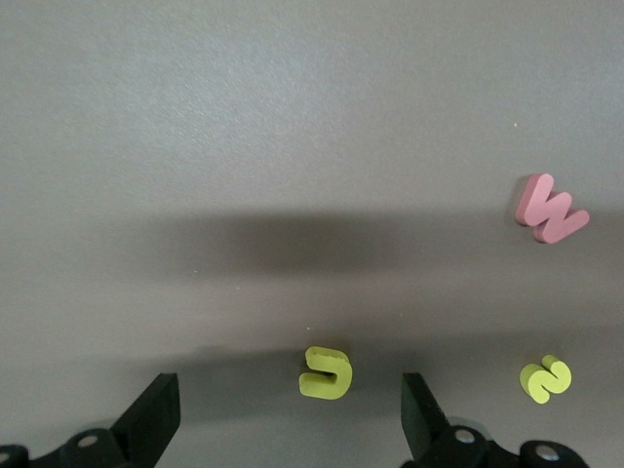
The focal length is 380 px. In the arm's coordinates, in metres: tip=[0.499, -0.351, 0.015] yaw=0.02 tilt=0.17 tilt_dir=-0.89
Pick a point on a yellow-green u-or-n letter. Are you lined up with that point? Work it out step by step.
Yellow-green u-or-n letter: pixel (325, 373)
Where the gripper would land: (289, 352)
Error right in the image ≈ 0.018 m
Error up in the image ≈ -0.012 m
Image right, in the arm's axes = (cos(yaw), sin(yaw)) = (cos(0.02), sin(0.02)) = (1.000, 0.020)
Image up, in the arm's axes = (-sin(yaw), cos(yaw)) = (-0.020, 1.000)
Move = error right × image right + error up × image up = 0.018 × (1.000, 0.020) + (-0.012) × (-0.020, 1.000) = (0.018, -0.012) m
New position = tip + move = (0.499, -0.351) + (0.018, -0.012) = (0.517, -0.363) m
Length of the move = √(0.018² + (-0.012)²) = 0.022 m
Lined up (within 0.02 m)? 0.022 ≥ 0.02, so no
